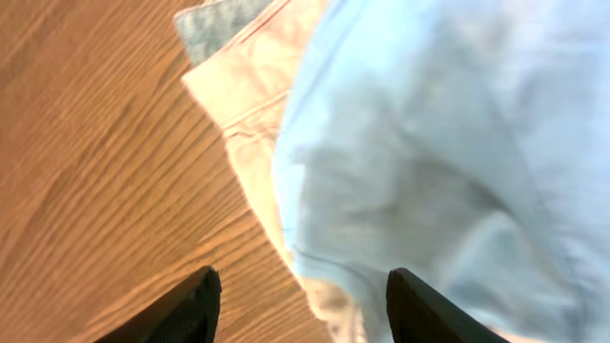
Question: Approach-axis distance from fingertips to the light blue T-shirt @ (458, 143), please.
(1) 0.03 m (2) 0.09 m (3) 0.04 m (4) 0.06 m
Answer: (2)

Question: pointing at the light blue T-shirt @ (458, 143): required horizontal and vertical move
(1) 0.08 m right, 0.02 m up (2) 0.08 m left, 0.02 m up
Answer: (1)

